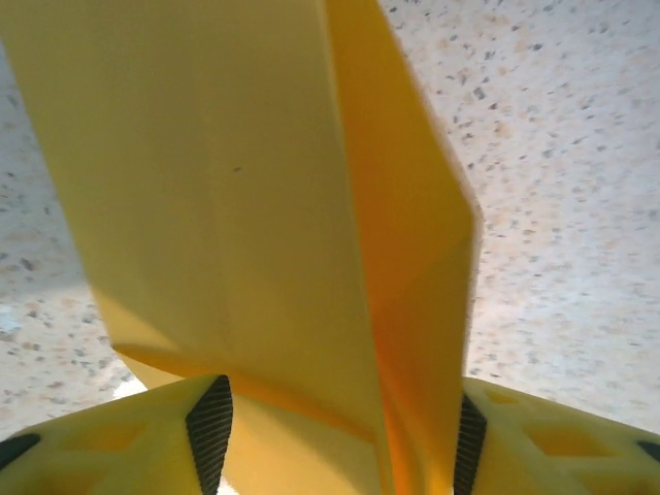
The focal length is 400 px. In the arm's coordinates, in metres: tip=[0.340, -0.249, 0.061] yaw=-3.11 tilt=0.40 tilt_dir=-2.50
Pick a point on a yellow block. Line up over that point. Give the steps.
Yellow block: at (269, 211)
Where the gripper would land: (300, 332)
Gap right in the image ≈ -0.007 m
Gap up in the image ≈ 0.037 m
Image right, in the arm's axes = (cos(yaw), sin(yaw)) = (cos(-3.11), sin(-3.11)) = (-1.000, -0.032)
Image up, in the arm's axes = (-sin(yaw), cos(yaw)) = (0.032, -1.000)
Move = gap right × image right + gap up × image up = -0.007 × (-1.000, -0.032) + 0.037 × (0.032, -1.000) = (0.008, -0.037) m
Goal = tip + move = (0.340, -0.249) + (0.008, -0.037) = (0.348, -0.286) m
Length of the move = √(0.008² + (-0.037)²) = 0.038 m
Lined up to begin with (within 0.02 m)? 0.038 ≥ 0.02, so no
